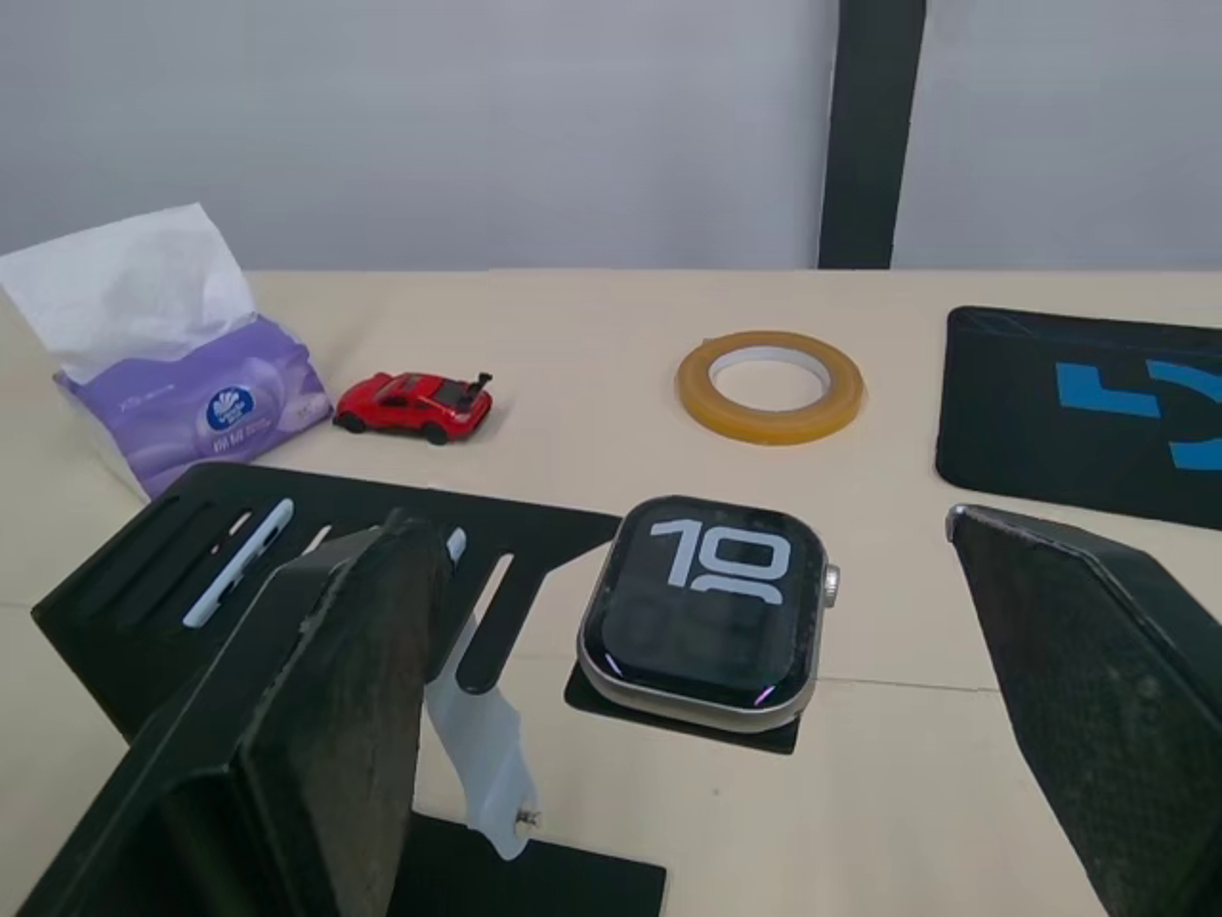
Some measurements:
Q1. Please compute the straight-line distance between the purple tissue pack and the red toy car. Roughly is fine.
A1. 13 cm

